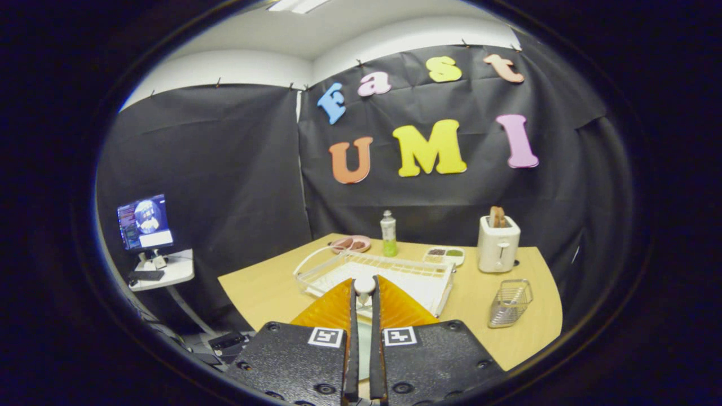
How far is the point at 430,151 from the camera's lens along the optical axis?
0.833m

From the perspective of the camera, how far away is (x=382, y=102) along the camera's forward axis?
2.980 feet

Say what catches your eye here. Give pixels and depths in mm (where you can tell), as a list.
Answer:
- small compartment tray (445,255): 677 mm
- white dish rack (395,273): 542 mm
- monitor (144,222)
- pink dish (350,244): 849 mm
- green bottle (388,233): 723 mm
- thin white plate (364,287)

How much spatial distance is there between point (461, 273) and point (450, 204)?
0.412 m

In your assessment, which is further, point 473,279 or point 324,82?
point 324,82

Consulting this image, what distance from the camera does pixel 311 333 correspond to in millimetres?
60

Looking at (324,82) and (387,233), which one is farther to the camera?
(324,82)

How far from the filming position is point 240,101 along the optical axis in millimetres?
757

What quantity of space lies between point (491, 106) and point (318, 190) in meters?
1.229

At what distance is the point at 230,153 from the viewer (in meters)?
0.810

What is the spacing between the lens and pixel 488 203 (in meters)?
0.721

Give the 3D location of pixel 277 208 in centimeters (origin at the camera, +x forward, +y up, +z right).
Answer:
(107.7, -1.1, -57.6)

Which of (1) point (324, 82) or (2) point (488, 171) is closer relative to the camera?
(2) point (488, 171)

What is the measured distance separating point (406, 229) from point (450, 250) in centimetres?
29.4

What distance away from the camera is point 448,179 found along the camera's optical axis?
31.77 inches

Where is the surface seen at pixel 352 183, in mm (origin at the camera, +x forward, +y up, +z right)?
(1077, 163, -80)

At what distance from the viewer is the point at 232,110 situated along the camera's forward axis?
2.409 ft

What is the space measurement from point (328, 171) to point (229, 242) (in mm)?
826
